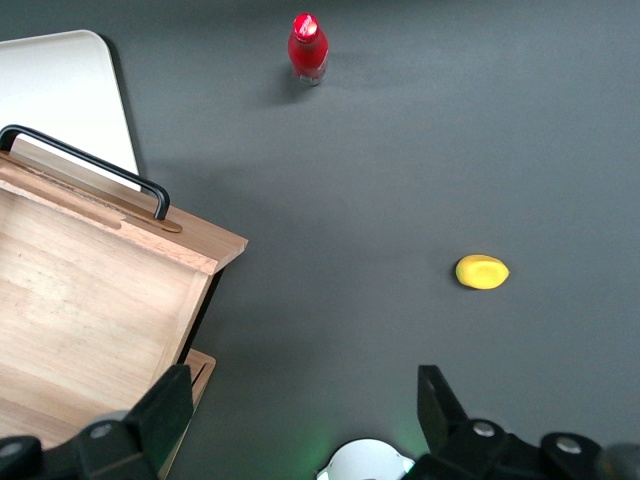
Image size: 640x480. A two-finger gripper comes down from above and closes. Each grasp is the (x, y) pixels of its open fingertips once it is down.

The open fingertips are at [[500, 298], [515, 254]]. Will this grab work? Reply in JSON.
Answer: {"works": false, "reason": "misses"}

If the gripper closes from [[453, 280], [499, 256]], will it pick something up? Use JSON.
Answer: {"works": true}

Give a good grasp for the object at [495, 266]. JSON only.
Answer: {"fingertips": [[478, 247], [478, 291]]}

